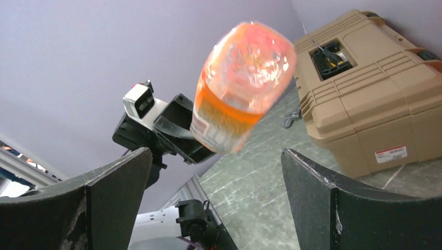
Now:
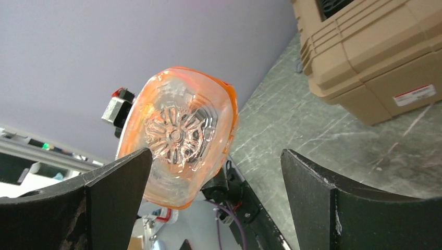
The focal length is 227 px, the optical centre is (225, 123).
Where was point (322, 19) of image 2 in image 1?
[321, 80]
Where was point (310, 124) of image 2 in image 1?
hidden
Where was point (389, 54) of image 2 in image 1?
[378, 111]
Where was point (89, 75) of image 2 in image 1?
[88, 85]
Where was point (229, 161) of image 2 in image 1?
[206, 201]
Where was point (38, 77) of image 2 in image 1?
[34, 73]
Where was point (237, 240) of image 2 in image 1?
out of view
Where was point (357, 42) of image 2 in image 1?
[353, 99]
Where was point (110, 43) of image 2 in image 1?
[120, 61]
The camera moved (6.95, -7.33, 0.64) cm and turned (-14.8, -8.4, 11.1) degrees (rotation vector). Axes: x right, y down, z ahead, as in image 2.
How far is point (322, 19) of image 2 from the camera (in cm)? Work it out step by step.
Same point in image 1: (321, 80)
Lens distortion: small
With the camera's turn undone = (321, 80) rotated by (14.8, 8.4, -11.1) degrees = (357, -17)
Shift in y = -17 - 19 = -36 px
Pixels from centre = -17 - 123 = -140 px
Depth = (focal length * move down - pixels from centre * move ahead) / shift = (227 * (-7.33) - (-140) * 0.64) / (-36) = (-1663.91 - (-89.6)) / (-36) = -1574.31 / (-36) = 43.7 cm
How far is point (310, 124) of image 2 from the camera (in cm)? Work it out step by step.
Same point in image 1: hidden, so can't triangulate
Estimated depth: about 61.0 cm
